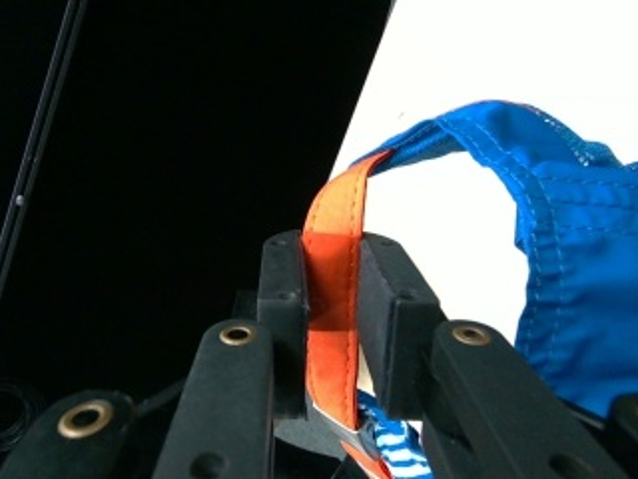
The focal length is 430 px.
Is the orange strap further back in the scene than the spot at column 308, row 186? no
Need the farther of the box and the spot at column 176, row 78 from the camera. not in the image
What's the depth to the spot at column 319, row 326, in mm? No need to be exact. 118 mm
How far back from the lens is the spot at column 0, row 338, in mm? No need to be exact. 1127 mm
